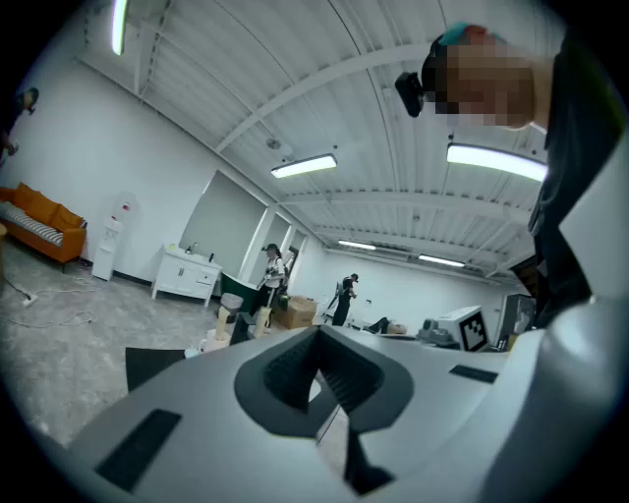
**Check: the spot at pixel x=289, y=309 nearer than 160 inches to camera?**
yes

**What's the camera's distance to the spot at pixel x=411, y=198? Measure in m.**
2.042 metres

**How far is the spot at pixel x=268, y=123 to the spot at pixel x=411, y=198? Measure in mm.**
2418 millimetres

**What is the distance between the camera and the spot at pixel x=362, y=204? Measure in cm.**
292.5 centimetres

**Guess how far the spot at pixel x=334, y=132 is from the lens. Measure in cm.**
157.9 centimetres

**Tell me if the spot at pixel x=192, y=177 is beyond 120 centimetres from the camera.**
yes

